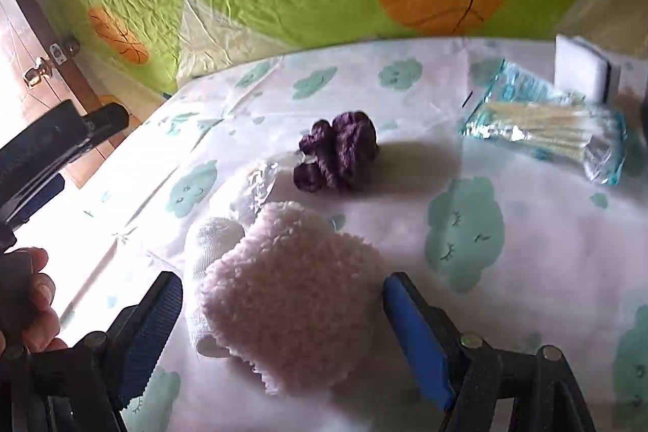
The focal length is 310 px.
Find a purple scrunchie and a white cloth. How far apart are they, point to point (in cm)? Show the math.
Purple scrunchie: at (344, 146), depth ≈ 17.4 cm
White cloth: at (211, 238), depth ≈ 16.3 cm
Difference in the image plane ≈ 8.9 cm
Depth difference = 17.4 - 16.3 = 1.1 cm
Straight-line distance = √(difference in the image plane² + depth difference²) = √(8.9² + 1.1²) = 9.0 cm
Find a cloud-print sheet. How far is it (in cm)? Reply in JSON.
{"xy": [532, 256], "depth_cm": 11.0}
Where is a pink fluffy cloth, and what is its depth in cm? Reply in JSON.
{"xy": [293, 304], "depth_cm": 10.6}
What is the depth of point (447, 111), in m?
0.205
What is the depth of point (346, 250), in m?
0.118
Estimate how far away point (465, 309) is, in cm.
11.1
